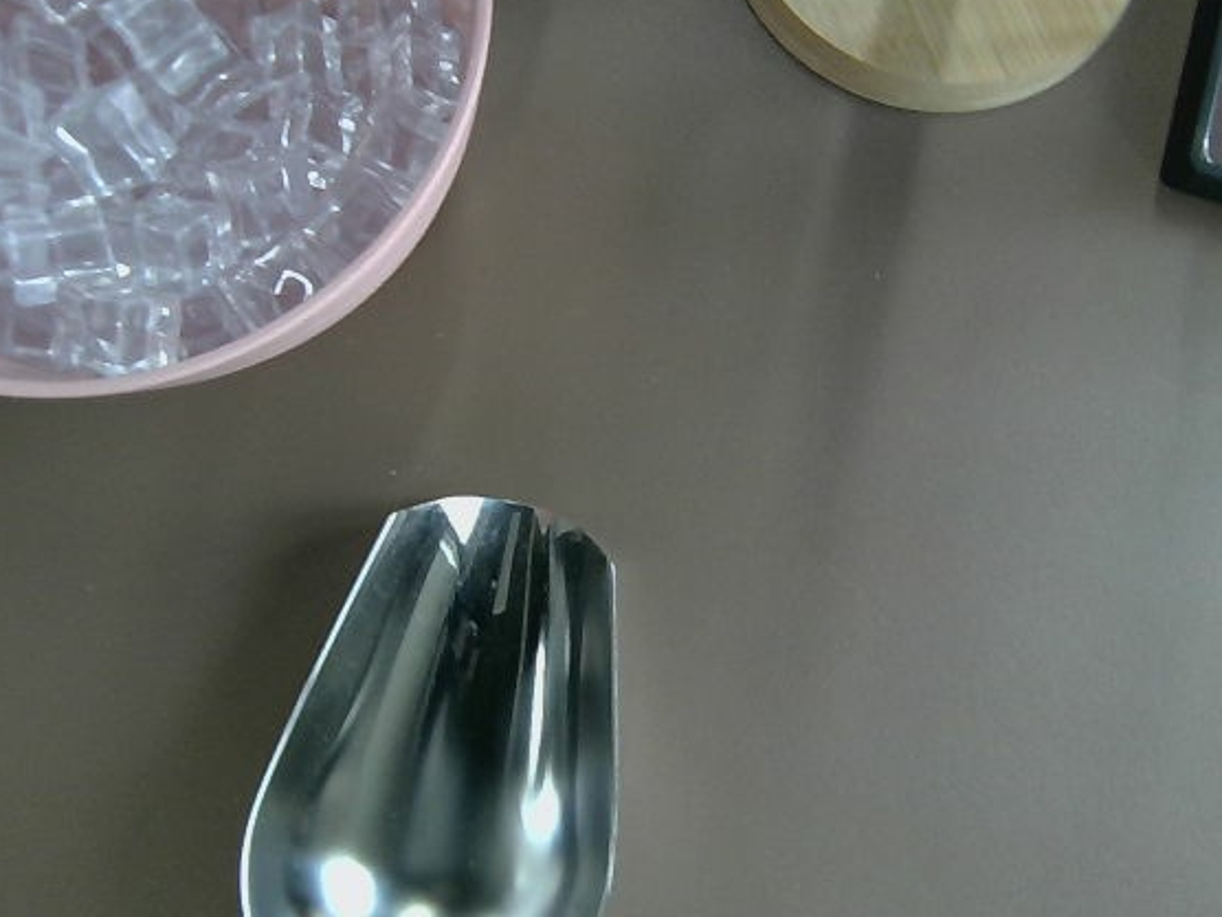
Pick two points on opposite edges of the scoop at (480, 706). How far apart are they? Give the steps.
Actual size ≈ 9.2 cm
Opposite edges: (295, 706), (616, 706)
Apparent size = 616 - 295 = 321 px
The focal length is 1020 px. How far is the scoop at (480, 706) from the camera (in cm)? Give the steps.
Depth = focal length × actual size / apparent size = 1020 × 9.2 / 321 = 29.2 cm
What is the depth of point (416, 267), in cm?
33.7
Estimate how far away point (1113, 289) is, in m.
0.342
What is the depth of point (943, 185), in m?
0.347
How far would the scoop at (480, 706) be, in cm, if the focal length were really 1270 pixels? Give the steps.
Depth = focal length × actual size / apparent size = 1270 × 9.2 / 321 = 36.4 cm
